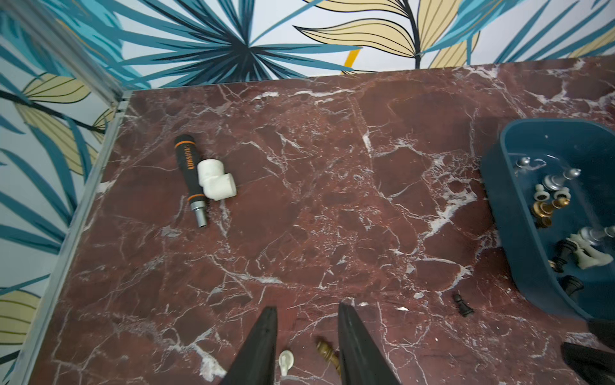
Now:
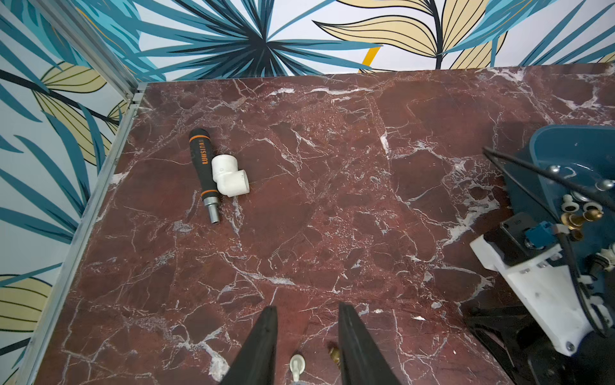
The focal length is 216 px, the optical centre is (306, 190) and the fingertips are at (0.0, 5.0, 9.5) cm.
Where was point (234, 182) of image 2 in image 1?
[220, 186]
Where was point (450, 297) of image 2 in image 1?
[432, 287]
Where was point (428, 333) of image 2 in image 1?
[411, 323]
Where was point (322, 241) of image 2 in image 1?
[308, 239]
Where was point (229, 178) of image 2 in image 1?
[215, 182]
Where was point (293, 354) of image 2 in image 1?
[282, 350]
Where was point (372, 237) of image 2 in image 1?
[356, 234]
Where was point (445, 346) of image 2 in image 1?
[427, 334]
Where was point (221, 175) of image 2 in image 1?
[207, 179]
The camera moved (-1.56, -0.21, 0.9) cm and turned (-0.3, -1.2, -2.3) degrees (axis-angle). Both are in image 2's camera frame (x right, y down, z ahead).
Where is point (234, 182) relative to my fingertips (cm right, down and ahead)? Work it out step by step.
In image 1: (220, 186)
Lens distortion: small
With the camera's turn undone = (220, 186) rotated by (0.3, 1.2, 2.3) degrees = (225, 182)
Parallax in x = 225 - 234 = -9 px, too small to triangulate
Estimated depth: about 31.5 cm
Right of the camera = (x - centre x) * depth / focal length = (234 - 306) * 31.5 / 216 = -10.5 cm
Down from the camera = (y - centre y) * depth / focal length = (182 - 190) * 31.5 / 216 = -1.2 cm
From the fingertips = (right, down, depth) - fingertips = (-10.5, -1.2, 31.5) - (0.0, 5.0, 9.5) = (-10.5, -6.2, 22.0) cm
Is that point where the fingertips would close? no
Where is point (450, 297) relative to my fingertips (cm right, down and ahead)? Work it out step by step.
In image 1: (432, 287)
Lens distortion: small
With the camera's turn undone = (432, 287) rotated by (0.3, 1.2, 2.3) degrees = (434, 292)
Parallax in x = 434 - 450 = -16 px
Pixels from centre = 434 - 306 = 128 px
Depth = (focal length * move right - pixels from centre * move ahead) / parallax = (216 * (-1.56) - 128 * 0.9) / (-16) = (-336.96 - 115.2) / (-16) = -452.16 / (-16) = 28.3 cm
Right of the camera: about 19.0 cm
Down from the camera: about 13.1 cm
From the fingertips = (right, down, depth) - fingertips = (19.0, 13.1, 28.3) - (0.0, 5.0, 9.5) = (19.0, 8.1, 18.8) cm
Is that point where the fingertips would close? no
